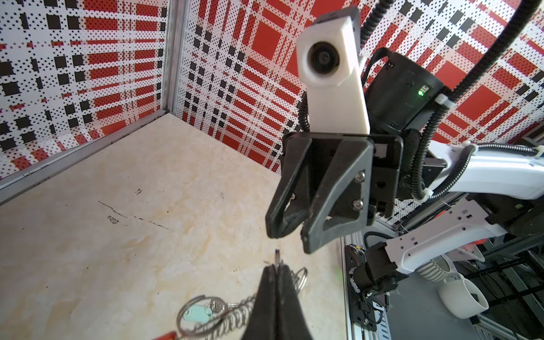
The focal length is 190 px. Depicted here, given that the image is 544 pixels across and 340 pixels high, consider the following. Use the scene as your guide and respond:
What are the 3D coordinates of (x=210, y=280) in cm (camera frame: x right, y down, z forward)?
(-13.3, 21.2, 38.6)

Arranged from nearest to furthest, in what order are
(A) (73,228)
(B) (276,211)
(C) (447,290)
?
(B) (276,211)
(A) (73,228)
(C) (447,290)

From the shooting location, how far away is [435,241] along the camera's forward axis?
0.377 meters

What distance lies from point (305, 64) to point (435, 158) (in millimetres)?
225

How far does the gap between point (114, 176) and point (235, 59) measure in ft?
1.443

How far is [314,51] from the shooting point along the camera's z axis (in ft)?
0.415

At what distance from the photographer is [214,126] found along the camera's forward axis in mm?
736

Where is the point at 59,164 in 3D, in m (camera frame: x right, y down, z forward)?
(-0.466, -0.007, 0.411)

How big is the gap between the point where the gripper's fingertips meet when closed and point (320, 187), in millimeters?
54

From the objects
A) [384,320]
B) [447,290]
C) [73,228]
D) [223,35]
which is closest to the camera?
[73,228]

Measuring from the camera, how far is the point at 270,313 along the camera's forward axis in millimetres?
65

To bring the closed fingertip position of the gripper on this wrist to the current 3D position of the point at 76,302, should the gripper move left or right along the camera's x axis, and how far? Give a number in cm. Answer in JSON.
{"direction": "left", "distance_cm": 30.2}

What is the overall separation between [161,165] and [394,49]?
0.677 m

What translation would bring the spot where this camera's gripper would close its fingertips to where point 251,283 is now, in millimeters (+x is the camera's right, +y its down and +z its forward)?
(-53, 183, 323)

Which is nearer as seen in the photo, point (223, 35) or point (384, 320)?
point (384, 320)

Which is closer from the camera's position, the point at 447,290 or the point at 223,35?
the point at 223,35

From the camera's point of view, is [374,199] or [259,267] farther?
[259,267]

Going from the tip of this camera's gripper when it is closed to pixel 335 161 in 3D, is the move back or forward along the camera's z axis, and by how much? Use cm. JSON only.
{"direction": "forward", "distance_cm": 3.5}

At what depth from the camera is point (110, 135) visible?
52.3cm

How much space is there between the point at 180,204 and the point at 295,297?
0.462m

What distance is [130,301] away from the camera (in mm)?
316

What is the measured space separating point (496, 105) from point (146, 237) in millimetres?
909

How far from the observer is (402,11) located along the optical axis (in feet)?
1.494

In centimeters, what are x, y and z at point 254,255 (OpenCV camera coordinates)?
(-5.2, 19.7, 46.2)

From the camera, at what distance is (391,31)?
47.8 centimetres

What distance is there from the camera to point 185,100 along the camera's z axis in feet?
2.296

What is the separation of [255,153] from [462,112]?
2.132 ft
